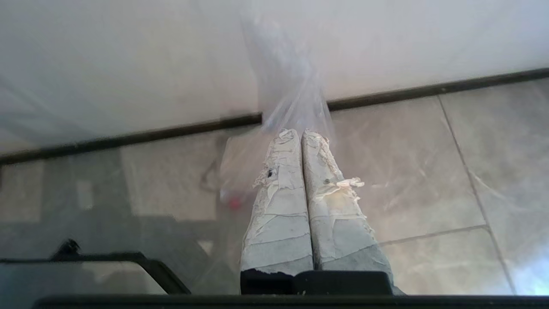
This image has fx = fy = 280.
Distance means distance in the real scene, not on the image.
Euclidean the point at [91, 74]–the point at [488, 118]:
37.8 in
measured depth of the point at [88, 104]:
22.0 in
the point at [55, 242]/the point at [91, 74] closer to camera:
The point at [91, 74]
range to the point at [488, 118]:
30.3 in
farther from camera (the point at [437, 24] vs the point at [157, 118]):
The point at [157, 118]
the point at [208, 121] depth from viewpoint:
28.8 in
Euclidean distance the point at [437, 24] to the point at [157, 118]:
24.5 in
